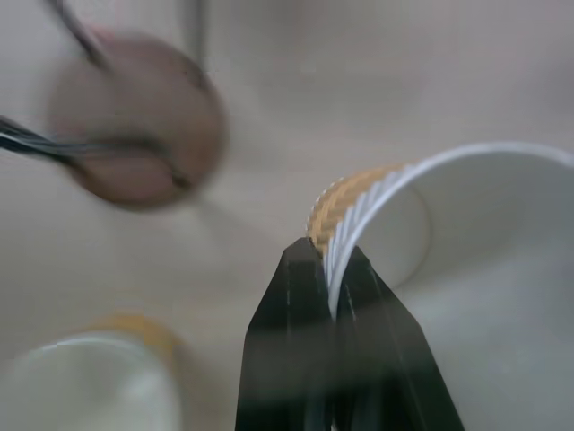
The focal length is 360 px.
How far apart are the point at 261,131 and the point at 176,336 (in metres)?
0.150

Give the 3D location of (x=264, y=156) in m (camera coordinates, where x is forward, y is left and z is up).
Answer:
(0.248, 0.013, 0.041)

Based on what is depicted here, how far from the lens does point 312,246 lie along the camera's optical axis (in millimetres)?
79

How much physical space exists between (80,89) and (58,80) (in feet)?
0.043

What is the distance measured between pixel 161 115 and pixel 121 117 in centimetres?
2.5

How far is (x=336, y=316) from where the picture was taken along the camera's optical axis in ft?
0.214

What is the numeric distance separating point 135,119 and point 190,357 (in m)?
0.161

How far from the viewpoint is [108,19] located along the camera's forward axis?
0.737 ft

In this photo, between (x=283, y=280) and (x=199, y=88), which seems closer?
(x=283, y=280)

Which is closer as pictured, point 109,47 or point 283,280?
point 283,280

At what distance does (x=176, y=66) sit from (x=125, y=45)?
3.4cm

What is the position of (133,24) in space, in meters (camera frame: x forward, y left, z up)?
(0.228, 0.097, 0.124)

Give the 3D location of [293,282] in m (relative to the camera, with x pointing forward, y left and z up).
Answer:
(0.067, -0.002, -0.013)

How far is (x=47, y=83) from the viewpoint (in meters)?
0.216

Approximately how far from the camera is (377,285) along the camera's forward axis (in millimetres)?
66

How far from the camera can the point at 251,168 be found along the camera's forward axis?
0.808ft

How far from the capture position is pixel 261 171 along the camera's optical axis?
248mm

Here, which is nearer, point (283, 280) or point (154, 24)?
point (283, 280)

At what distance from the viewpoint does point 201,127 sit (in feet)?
0.779

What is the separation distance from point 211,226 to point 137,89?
101 millimetres

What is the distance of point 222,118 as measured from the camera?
24.1cm
